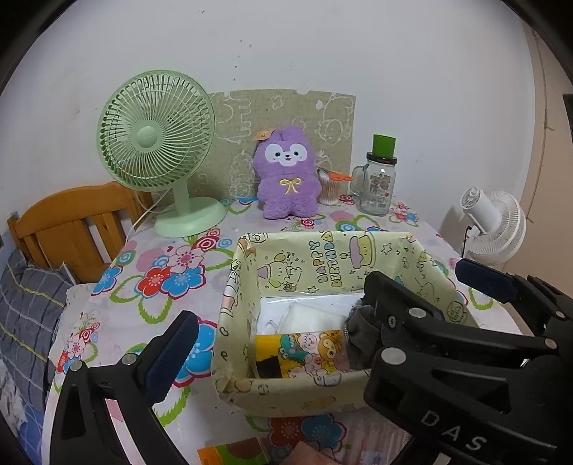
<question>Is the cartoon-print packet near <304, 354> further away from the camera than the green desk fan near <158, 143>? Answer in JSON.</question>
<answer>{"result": false}</answer>
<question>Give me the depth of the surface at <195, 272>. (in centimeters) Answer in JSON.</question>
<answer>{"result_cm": 32.1}</answer>
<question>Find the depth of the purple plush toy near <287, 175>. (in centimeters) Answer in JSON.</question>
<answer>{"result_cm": 43.3}</answer>
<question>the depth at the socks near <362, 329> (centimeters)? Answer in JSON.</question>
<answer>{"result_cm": 16.8}</answer>
